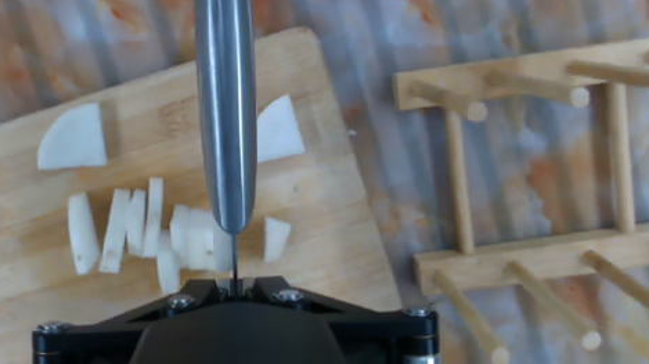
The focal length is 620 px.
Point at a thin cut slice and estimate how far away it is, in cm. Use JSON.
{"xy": [280, 140], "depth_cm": 36.0}
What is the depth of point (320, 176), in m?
0.369
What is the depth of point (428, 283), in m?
0.382
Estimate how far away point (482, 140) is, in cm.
38.2
